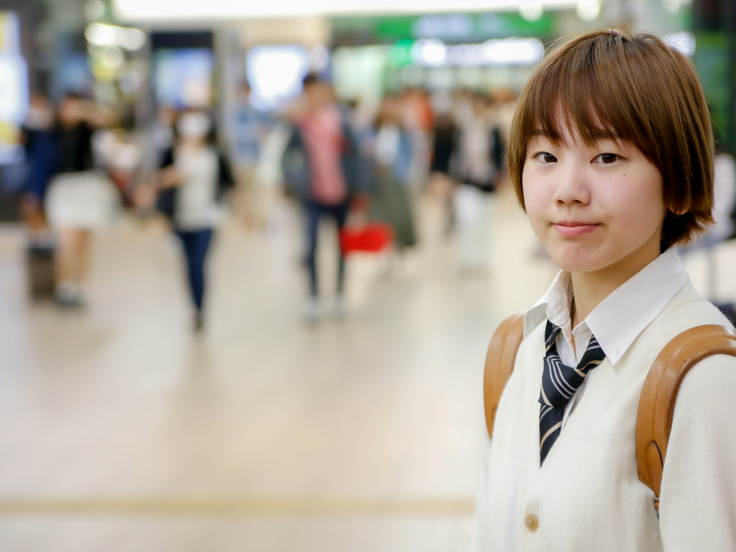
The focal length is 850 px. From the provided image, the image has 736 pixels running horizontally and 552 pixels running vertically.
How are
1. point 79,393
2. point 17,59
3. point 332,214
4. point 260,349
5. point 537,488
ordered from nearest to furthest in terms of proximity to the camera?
point 537,488 → point 79,393 → point 260,349 → point 332,214 → point 17,59

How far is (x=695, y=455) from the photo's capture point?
36.0 inches

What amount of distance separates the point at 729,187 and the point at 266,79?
13.9 m

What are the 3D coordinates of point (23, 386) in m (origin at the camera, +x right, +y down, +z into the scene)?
(-2.22, 0.71, 5.47)

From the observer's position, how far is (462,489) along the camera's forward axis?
3685mm

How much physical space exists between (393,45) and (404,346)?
57.8 ft

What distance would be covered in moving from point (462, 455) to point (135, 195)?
12.6 meters

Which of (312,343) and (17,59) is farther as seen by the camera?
(17,59)

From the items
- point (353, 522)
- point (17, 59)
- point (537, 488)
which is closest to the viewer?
point (537, 488)

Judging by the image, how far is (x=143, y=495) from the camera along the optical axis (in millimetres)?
3684

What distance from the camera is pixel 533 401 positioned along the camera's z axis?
1.16m

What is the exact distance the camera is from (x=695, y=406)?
914 millimetres

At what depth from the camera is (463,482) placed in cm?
376

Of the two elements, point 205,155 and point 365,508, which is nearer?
point 365,508

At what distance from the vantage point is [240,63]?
17803 mm

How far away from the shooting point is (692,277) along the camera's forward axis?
5.63 meters

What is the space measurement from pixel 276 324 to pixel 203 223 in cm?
105

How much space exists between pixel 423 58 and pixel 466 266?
1488 centimetres

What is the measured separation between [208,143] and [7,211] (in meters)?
7.41

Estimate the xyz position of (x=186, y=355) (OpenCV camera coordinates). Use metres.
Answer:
(-1.32, 0.58, 6.19)

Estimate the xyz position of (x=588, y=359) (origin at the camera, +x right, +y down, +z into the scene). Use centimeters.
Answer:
(27, 10, 105)

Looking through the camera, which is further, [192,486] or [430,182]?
[430,182]

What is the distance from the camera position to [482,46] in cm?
2321
